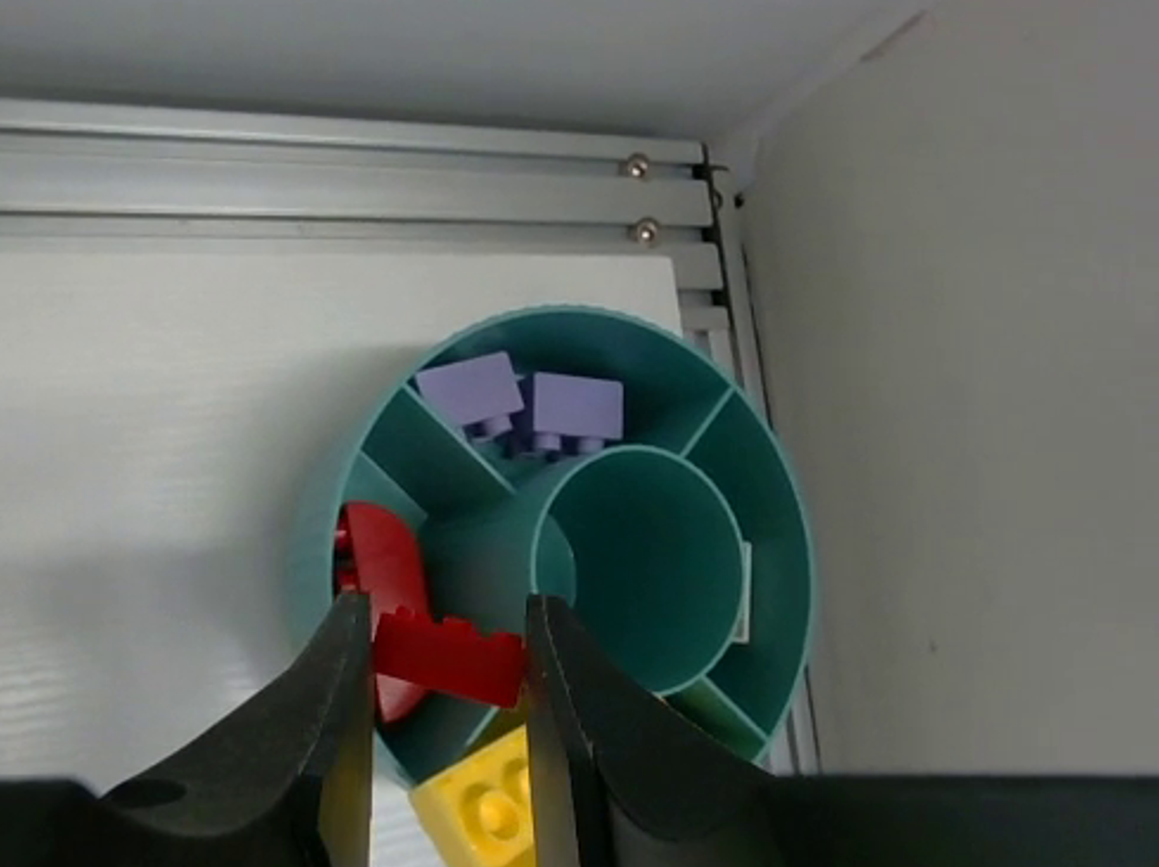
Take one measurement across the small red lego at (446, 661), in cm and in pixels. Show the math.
True size ≈ 1.1 cm
Endpoints: (440, 689), (458, 618)
Size in the image = sqrt((458 - 440)^2 + (689 - 618)^2) = 73 px
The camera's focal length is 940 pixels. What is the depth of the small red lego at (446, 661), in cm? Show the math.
Distance from the camera = focal length * true size / size in the image = 940 * 1.1 / 73 = 14.2 cm
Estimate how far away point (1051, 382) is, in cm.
31.2
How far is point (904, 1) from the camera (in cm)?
34.3
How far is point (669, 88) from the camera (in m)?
0.391
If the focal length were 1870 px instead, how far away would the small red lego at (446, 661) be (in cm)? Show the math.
Distance from the camera = focal length * true size / size in the image = 1870 * 1.1 / 73 = 28.2 cm
